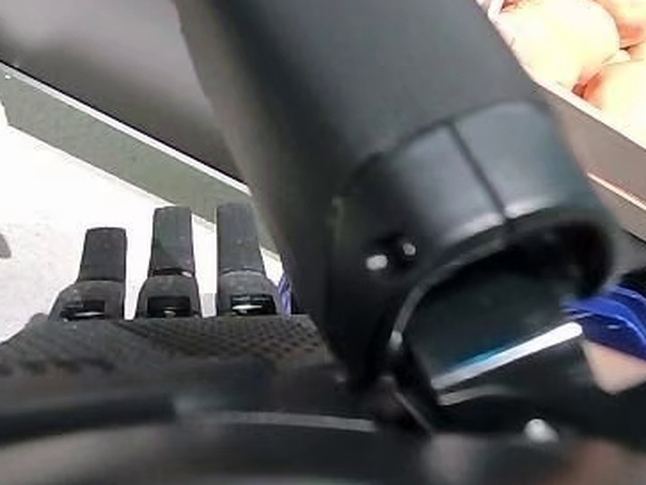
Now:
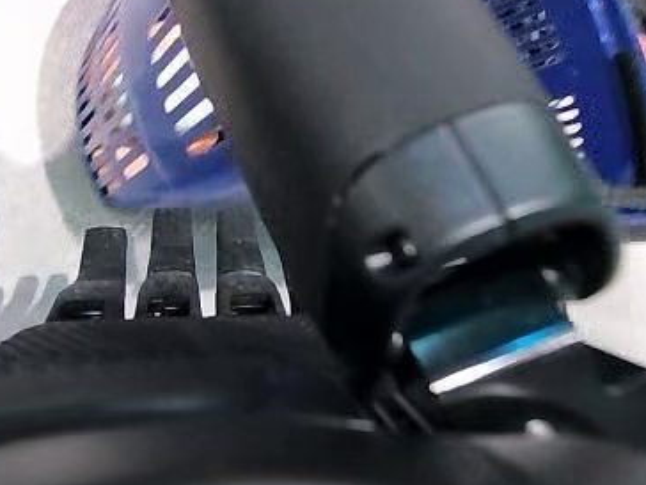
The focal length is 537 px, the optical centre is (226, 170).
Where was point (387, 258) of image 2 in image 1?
on the gripper
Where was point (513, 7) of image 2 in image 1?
hidden
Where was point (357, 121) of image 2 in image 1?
on the gripper
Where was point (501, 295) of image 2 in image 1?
on the gripper
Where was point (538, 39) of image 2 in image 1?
hidden
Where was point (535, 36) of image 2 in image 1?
hidden
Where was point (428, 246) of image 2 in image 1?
on the gripper
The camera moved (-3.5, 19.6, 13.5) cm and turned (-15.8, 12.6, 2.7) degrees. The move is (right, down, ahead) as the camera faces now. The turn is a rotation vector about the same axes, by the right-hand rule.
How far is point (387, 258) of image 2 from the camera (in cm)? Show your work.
In image 1: it moves with the camera, so can't triangulate
Estimated depth ≈ 5.4 cm
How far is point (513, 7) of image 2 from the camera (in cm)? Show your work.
In image 1: hidden, so can't triangulate
Estimated depth ≈ 52.5 cm
